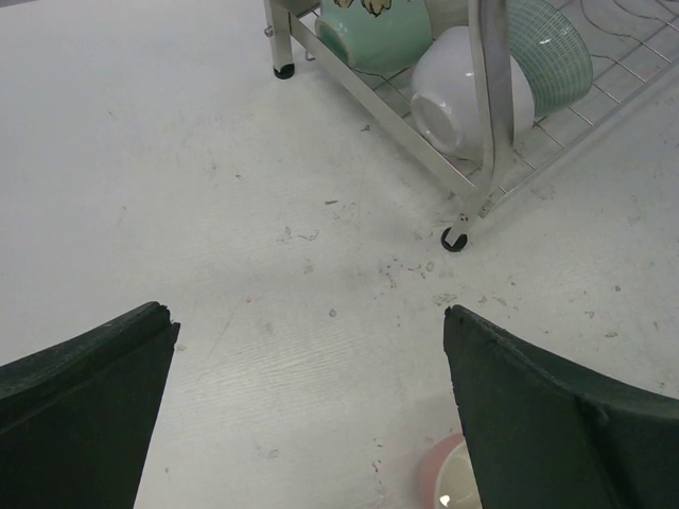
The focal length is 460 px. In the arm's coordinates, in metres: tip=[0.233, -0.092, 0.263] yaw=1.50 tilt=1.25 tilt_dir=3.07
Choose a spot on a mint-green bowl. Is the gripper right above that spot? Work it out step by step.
Mint-green bowl: at (550, 50)
Where the gripper would land: (317, 387)
Offset right in the image ~ 0.179 m
Offset up in the image ~ 0.243 m
Image right, in the arm's axes = (cos(yaw), sin(yaw)) = (cos(1.50), sin(1.50)) = (0.071, 0.997)
Image up, in the arm's axes = (-sin(yaw), cos(yaw)) = (-0.997, 0.071)
Move = offset right * image right + offset up * image up = 0.179 * (0.071, 0.997) + 0.243 * (-0.997, 0.071) = (-0.230, 0.196) m
Target = tip + move = (0.233, -0.092) + (-0.230, 0.196) = (0.003, 0.104) m
Distance to move = sqrt((-0.230)**2 + 0.196**2) = 0.302 m
Lined up (within 0.02 m)? 0.302 >= 0.02, so no
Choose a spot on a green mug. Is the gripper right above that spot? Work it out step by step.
Green mug: at (375, 32)
Where the gripper would land: (317, 387)
Offset right in the image ~ 0.046 m
Offset up in the image ~ 0.275 m
Image right, in the arm's axes = (cos(yaw), sin(yaw)) = (cos(1.50), sin(1.50)) = (0.071, 0.997)
Image up, in the arm's axes = (-sin(yaw), cos(yaw)) = (-0.997, 0.071)
Move = offset right * image right + offset up * image up = 0.046 * (0.071, 0.997) + 0.275 * (-0.997, 0.071) = (-0.271, 0.065) m
Target = tip + move = (0.233, -0.092) + (-0.271, 0.065) = (-0.038, -0.027) m
Distance to move = sqrt((-0.271)**2 + 0.065**2) = 0.279 m
Lined up (within 0.02 m)? 0.279 >= 0.02, so no
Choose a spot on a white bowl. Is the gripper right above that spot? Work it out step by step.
White bowl: at (444, 84)
Where the gripper would land: (317, 387)
Offset right in the image ~ 0.095 m
Offset up in the image ~ 0.213 m
Image right, in the arm's axes = (cos(yaw), sin(yaw)) = (cos(1.50), sin(1.50)) = (0.071, 0.997)
Image up, in the arm's axes = (-sin(yaw), cos(yaw)) = (-0.997, 0.071)
Move = offset right * image right + offset up * image up = 0.095 * (0.071, 0.997) + 0.213 * (-0.997, 0.071) = (-0.206, 0.110) m
Target = tip + move = (0.233, -0.092) + (-0.206, 0.110) = (0.027, 0.018) m
Distance to move = sqrt((-0.206)**2 + 0.110**2) = 0.234 m
Lined up (within 0.02 m)? 0.234 >= 0.02, so no
